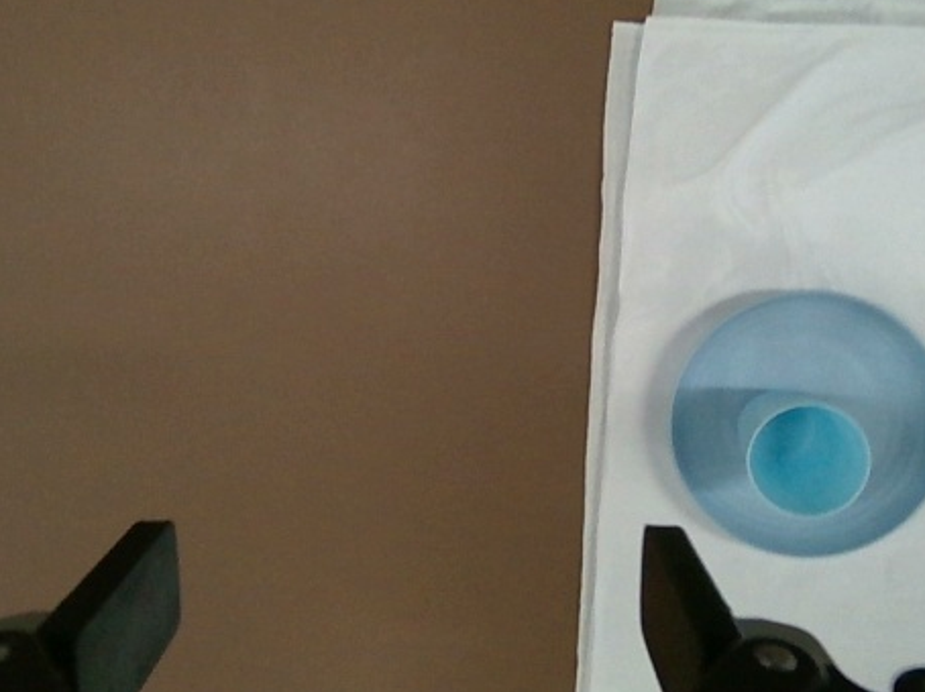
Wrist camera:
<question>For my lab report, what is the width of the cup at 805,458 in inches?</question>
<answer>3</answer>
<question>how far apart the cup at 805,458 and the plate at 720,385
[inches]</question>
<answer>3</answer>
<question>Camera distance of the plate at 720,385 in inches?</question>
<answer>23</answer>
